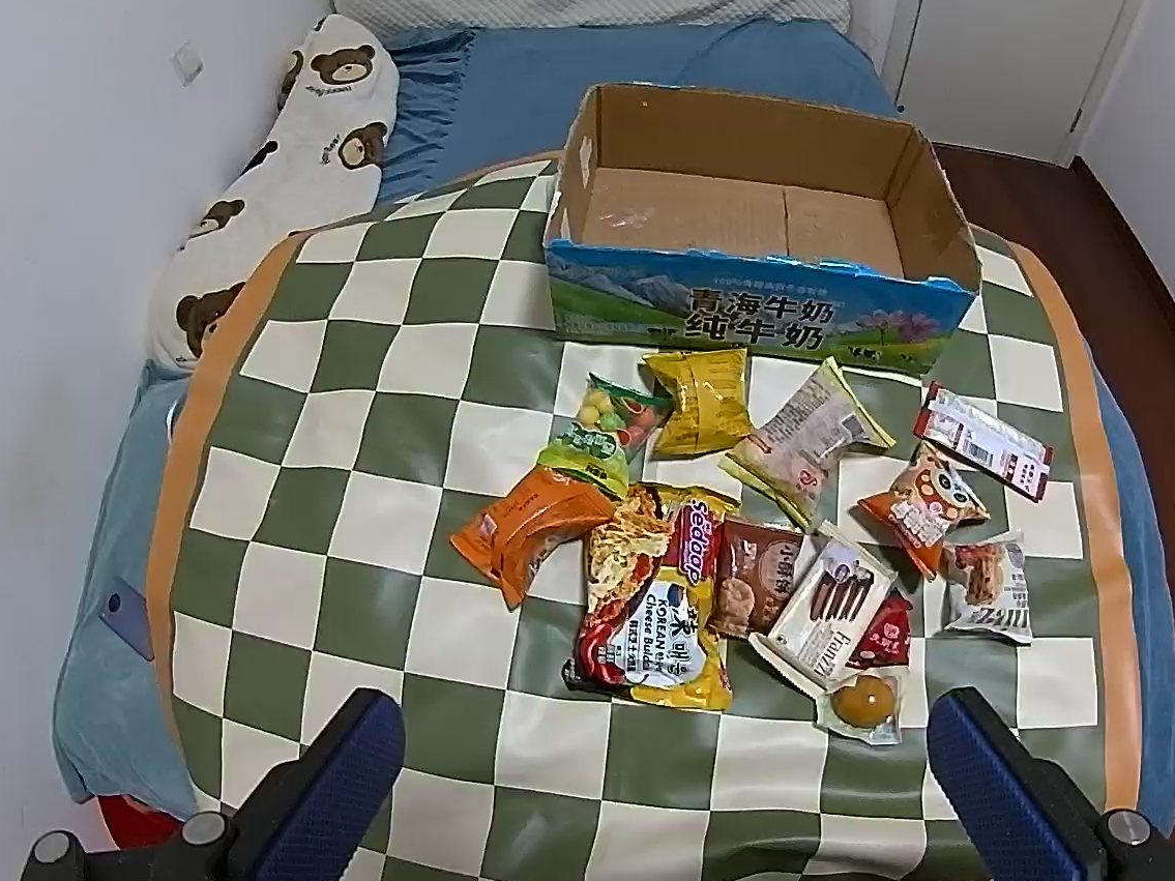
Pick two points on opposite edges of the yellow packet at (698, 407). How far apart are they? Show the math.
True span ≈ 8.2 cm
Endpoints: (695, 352), (702, 453)
Span in pixels = √((702 - 695)² + (453 - 352)²) = 101 px
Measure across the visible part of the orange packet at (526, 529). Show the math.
True span ≈ 10.2 cm
Endpoints: (481, 573), (579, 480)
Span in pixels = √((579 - 481)² + (573 - 480)²) = 135 px
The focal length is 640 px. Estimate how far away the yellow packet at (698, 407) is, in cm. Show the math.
Depth = focal length · true span / span in pixels = 640 · 8.2 / 101 = 52.0 cm
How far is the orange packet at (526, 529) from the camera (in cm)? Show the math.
Depth = focal length · true span / span in pixels = 640 · 10.2 / 135 = 48.4 cm
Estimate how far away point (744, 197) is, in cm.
60.1
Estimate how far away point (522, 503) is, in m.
0.47
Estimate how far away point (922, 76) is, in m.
1.62
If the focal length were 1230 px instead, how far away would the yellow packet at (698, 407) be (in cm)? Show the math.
Depth = focal length · true span / span in pixels = 1230 · 8.2 / 101 = 99.9 cm
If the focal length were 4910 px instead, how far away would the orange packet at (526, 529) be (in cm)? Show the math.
Depth = focal length · true span / span in pixels = 4910 · 10.2 / 135 = 371.0 cm
